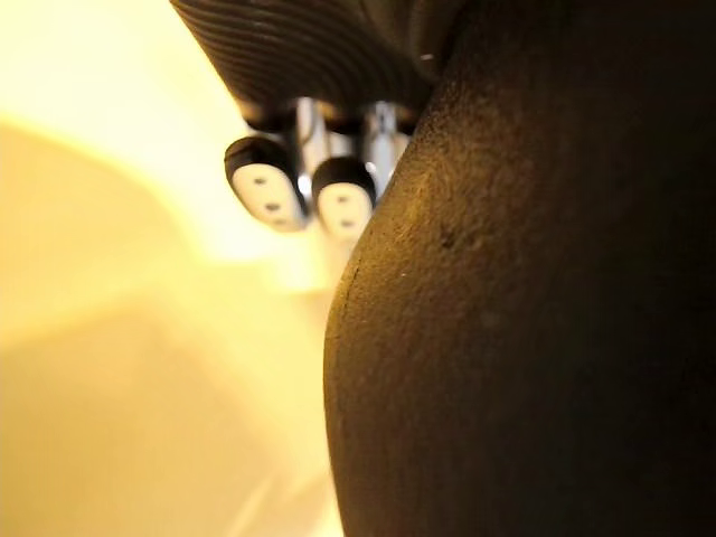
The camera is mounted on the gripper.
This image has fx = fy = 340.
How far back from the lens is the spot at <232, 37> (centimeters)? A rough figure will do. Maybe 9 centimeters.
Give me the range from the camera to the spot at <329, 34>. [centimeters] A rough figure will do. Close to 8 centimeters.
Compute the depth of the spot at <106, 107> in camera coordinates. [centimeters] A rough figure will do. It's 13 centimeters away.
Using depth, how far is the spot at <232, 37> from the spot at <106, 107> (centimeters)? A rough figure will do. Roughly 7 centimeters.
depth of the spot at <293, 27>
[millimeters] Maybe 79 millimeters.
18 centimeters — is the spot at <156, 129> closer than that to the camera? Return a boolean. true
